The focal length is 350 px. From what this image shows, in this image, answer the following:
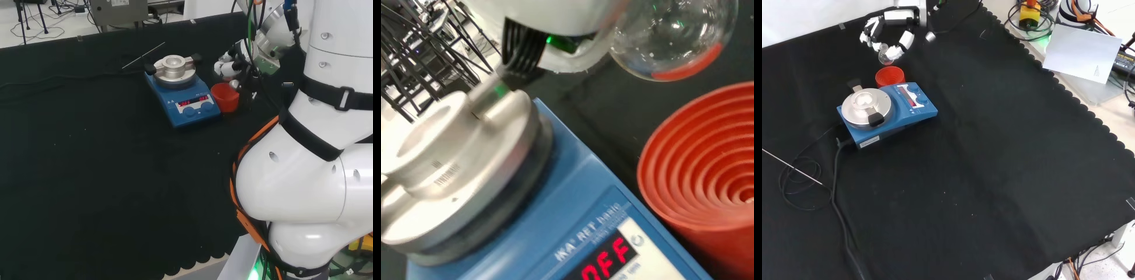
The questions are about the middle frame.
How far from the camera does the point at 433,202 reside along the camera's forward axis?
23.9cm

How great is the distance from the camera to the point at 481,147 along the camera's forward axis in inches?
9.39

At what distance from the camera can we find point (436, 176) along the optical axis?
0.766 ft

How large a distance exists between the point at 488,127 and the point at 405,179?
0.063 m

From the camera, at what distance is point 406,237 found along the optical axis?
0.223 meters

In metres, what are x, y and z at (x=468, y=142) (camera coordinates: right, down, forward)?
(-0.067, 0.001, 0.237)

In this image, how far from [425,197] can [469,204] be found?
4.3 centimetres

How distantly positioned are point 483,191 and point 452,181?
0.027 metres

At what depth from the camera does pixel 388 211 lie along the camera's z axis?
0.845ft

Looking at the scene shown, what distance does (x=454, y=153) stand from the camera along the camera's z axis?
0.232m

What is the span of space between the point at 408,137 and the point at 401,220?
0.065 meters

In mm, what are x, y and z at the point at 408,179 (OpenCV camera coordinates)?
(-105, 26, 236)

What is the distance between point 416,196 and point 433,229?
4.3 centimetres

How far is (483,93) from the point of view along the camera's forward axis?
0.260 m

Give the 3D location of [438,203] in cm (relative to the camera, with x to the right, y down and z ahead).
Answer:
(-8.5, 4.1, 23.5)

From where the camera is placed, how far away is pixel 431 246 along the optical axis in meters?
0.224

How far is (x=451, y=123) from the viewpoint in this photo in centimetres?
23.1
